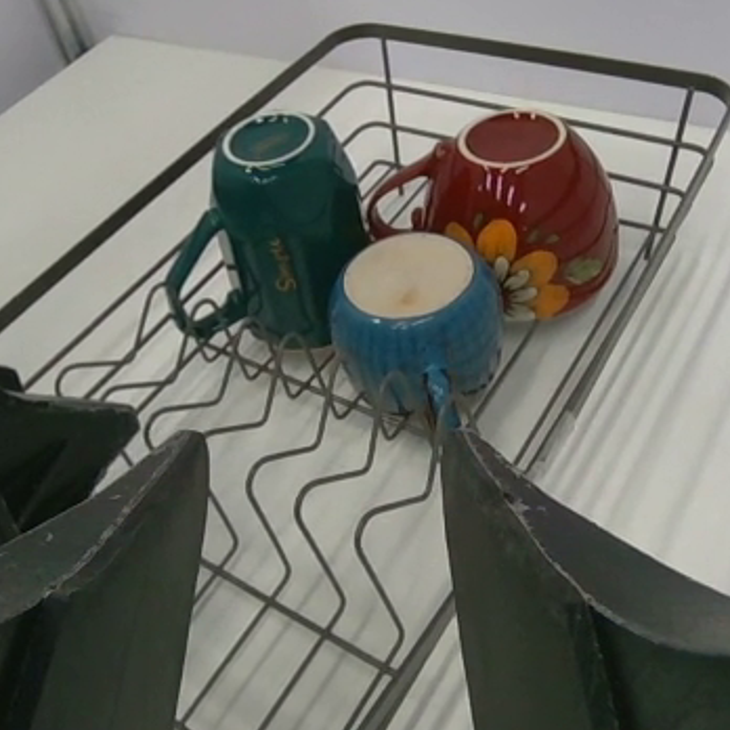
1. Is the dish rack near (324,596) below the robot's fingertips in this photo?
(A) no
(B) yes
B
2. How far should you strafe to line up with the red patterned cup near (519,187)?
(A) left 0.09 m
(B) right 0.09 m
B
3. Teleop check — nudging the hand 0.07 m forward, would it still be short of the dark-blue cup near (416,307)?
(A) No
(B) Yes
B
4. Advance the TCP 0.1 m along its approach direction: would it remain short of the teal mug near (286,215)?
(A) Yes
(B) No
A
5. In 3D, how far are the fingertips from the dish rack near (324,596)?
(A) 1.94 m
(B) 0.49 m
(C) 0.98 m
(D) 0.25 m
D
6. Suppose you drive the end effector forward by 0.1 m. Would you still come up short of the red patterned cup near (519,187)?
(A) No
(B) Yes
B
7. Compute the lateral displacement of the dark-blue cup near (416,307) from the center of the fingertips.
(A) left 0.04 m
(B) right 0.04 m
B
